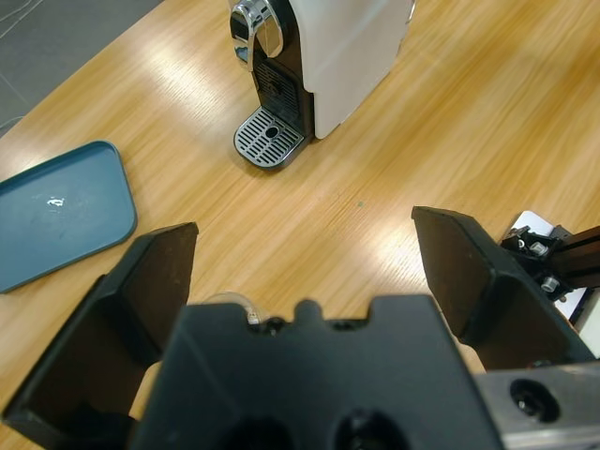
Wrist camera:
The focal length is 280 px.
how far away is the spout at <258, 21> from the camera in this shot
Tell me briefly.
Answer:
Roughly 23.8 centimetres from the viewpoint.
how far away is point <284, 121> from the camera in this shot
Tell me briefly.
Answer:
Roughly 38.9 centimetres from the viewpoint.
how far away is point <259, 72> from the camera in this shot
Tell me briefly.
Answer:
Roughly 32.8 centimetres from the viewpoint.
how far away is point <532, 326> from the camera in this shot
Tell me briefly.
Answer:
Roughly 6.6 centimetres from the viewpoint.
